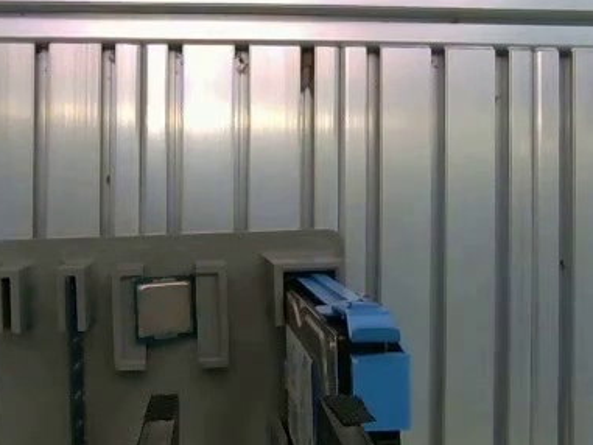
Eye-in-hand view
Estimate the square silver processor chip's real width, not how big it looks in the image. [centimeters] Just the number.
3.2
At what distance from the camera does the square silver processor chip appear? [centimeters] Just the number.
35.2
